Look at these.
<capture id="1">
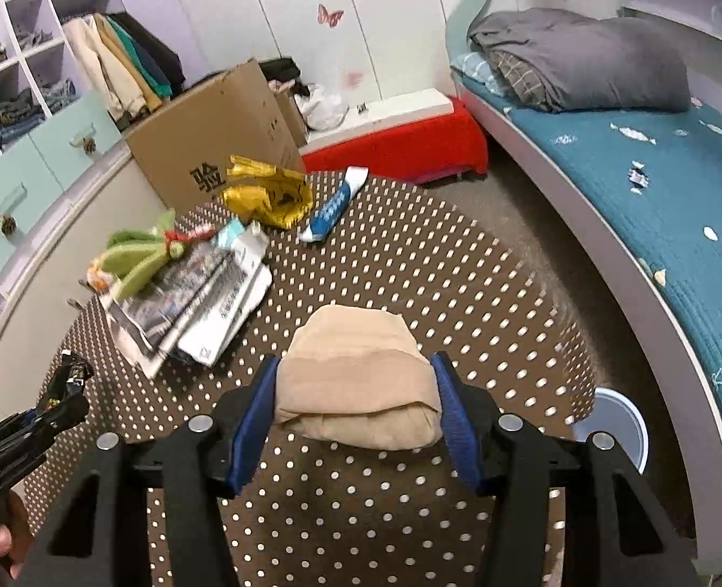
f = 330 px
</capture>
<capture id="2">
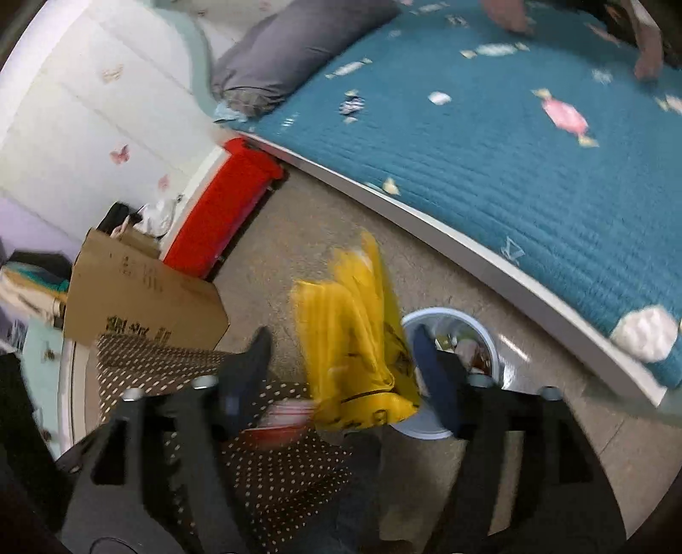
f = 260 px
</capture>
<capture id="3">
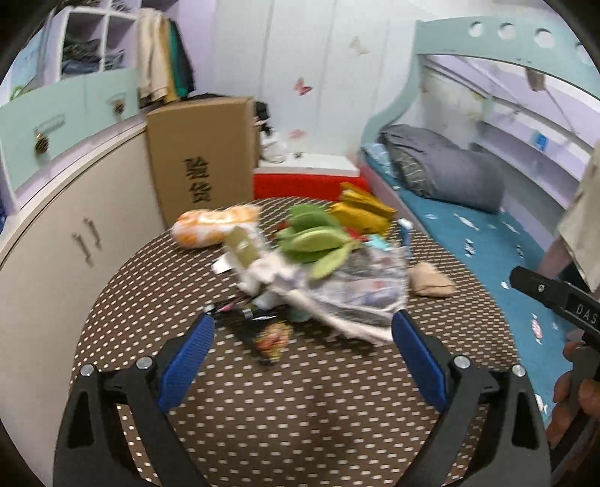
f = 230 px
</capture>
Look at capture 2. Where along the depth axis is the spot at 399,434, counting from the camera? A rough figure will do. Close to 624 mm.
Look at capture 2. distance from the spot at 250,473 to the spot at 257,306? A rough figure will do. The distance is about 1005 mm.
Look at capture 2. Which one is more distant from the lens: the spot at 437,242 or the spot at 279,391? the spot at 437,242
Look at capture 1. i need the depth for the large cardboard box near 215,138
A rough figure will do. I'd say 858 mm.
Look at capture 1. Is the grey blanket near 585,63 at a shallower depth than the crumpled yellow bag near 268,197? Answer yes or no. No
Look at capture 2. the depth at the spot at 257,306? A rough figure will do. Roughly 1152 mm from the viewpoint.
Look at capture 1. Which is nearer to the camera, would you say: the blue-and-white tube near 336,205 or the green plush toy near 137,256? Pretty sure it's the green plush toy.
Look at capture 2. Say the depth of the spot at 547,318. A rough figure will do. The spot at 547,318 sits about 282 mm away.
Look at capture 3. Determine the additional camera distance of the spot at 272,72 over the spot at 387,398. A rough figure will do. That's about 994 mm.
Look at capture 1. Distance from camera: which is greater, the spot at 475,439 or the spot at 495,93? The spot at 495,93 is farther.
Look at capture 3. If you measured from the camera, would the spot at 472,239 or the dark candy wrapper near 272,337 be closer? The dark candy wrapper near 272,337 is closer to the camera.
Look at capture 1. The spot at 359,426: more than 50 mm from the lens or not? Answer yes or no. Yes
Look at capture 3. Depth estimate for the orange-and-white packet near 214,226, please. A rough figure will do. It's 275 mm away.
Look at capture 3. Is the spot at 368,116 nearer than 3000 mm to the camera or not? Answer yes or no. Yes
